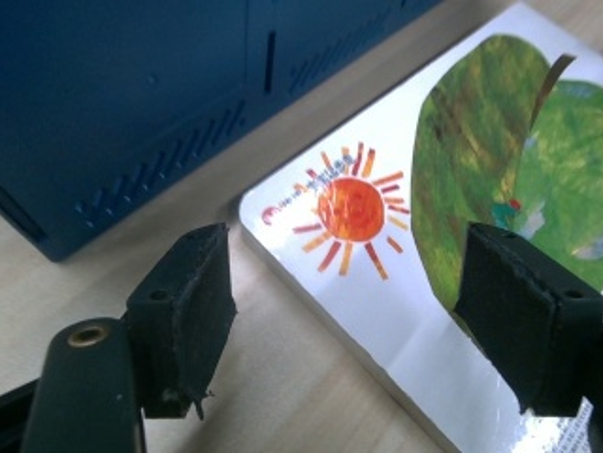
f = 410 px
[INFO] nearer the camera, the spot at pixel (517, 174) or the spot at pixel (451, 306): the spot at pixel (451, 306)
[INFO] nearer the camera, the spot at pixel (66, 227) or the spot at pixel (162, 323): the spot at pixel (162, 323)
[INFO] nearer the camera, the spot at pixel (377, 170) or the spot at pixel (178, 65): the spot at pixel (178, 65)
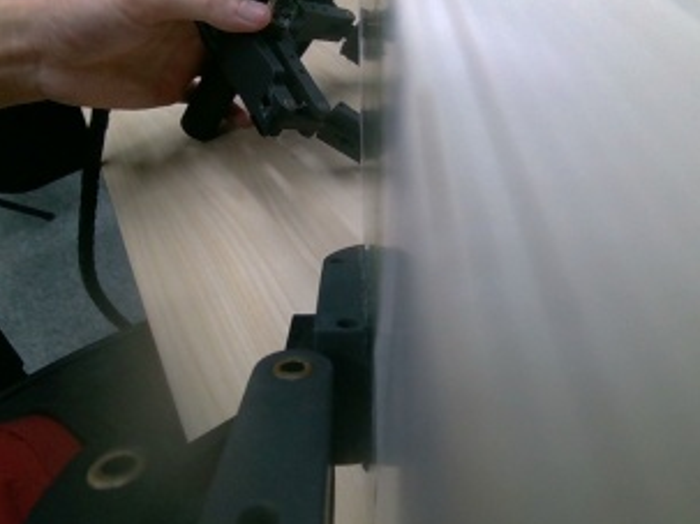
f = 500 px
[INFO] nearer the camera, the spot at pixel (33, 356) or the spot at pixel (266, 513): the spot at pixel (266, 513)
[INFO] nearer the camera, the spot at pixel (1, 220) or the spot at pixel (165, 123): the spot at pixel (165, 123)
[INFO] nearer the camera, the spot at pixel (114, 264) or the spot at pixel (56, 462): the spot at pixel (56, 462)
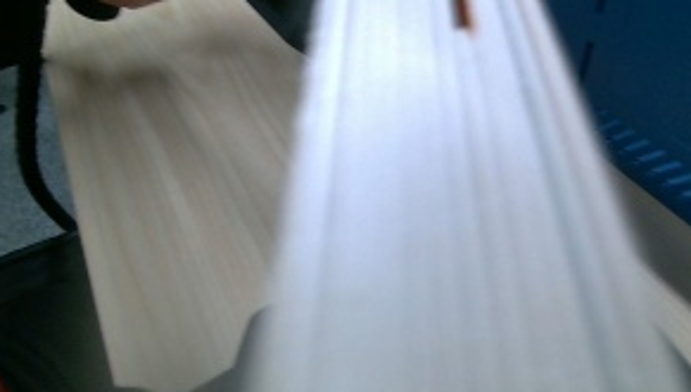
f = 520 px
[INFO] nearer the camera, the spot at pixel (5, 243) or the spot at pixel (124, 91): the spot at pixel (124, 91)
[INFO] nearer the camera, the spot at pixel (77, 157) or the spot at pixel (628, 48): the spot at pixel (628, 48)
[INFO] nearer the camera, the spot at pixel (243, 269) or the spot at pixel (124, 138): the spot at pixel (243, 269)
